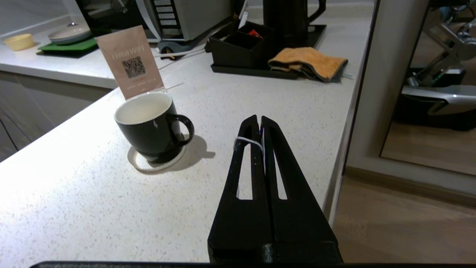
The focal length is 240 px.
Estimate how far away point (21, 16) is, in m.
1.31
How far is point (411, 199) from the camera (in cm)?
118.7
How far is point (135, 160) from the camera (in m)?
0.43
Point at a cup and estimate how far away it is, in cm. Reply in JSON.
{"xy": [149, 137], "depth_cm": 36.6}
